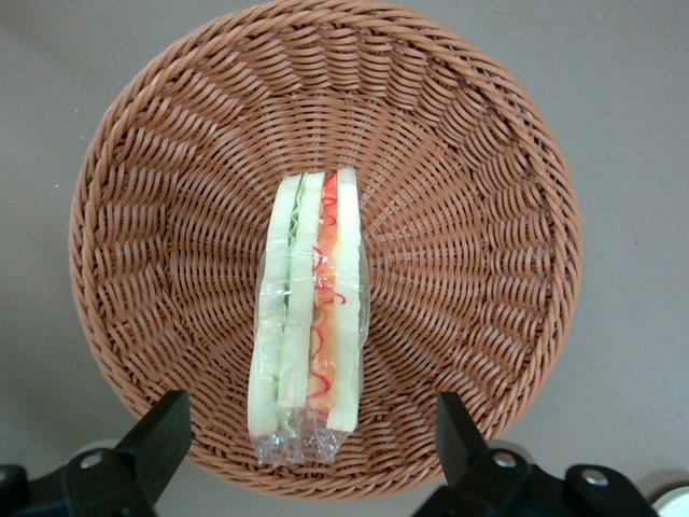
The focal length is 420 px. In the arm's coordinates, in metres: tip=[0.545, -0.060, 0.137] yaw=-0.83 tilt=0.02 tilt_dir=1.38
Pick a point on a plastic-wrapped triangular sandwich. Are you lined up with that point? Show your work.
Plastic-wrapped triangular sandwich: at (307, 323)
Where the gripper would land: (319, 378)
Offset right in the image ≈ -0.006 m
Offset up in the image ≈ 0.020 m
Image right, in the arm's axes = (cos(yaw), sin(yaw)) = (cos(-0.83), sin(-0.83)) = (0.675, -0.738)
Image up, in the arm's axes = (-sin(yaw), cos(yaw)) = (0.738, 0.675)
Move = offset right · image right + offset up · image up = -0.006 · (0.675, -0.738) + 0.020 · (0.738, 0.675) = (0.011, 0.018) m
Goal = tip + move = (0.545, -0.060) + (0.011, 0.018) = (0.556, -0.042) m
Length of the move = √(0.011² + 0.018²) = 0.021 m
Lined up (within 0.02 m)? 0.021 ≥ 0.02, so no
